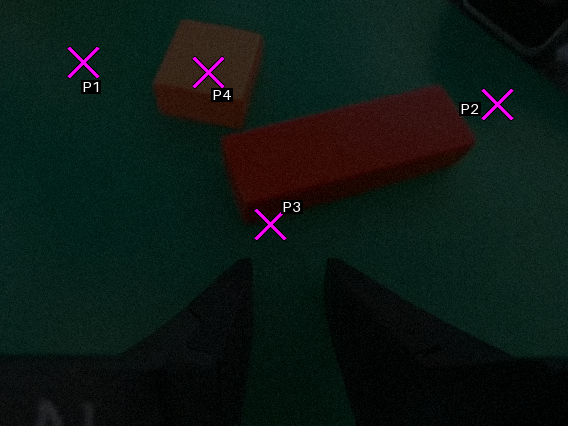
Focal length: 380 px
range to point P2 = 16 cm
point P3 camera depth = 12 cm
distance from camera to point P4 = 13 cm
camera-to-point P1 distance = 14 cm
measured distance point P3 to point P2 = 10 cm
